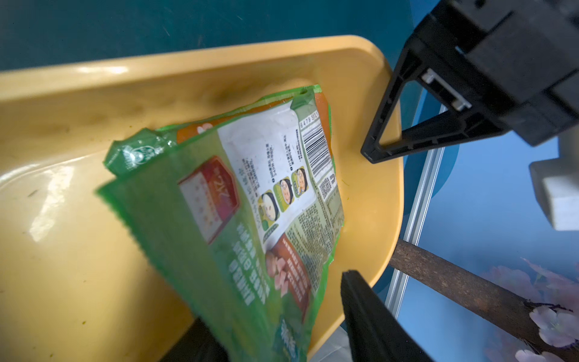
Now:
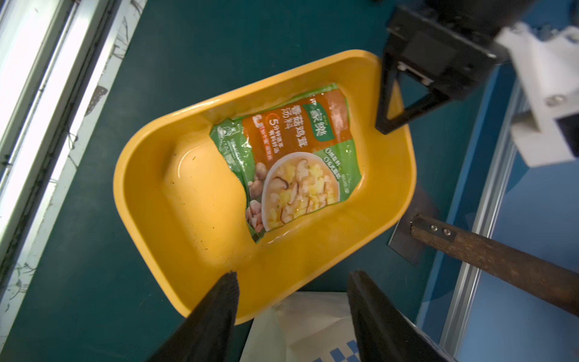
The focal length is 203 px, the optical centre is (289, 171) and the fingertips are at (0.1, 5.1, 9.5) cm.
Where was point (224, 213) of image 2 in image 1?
[111, 290]
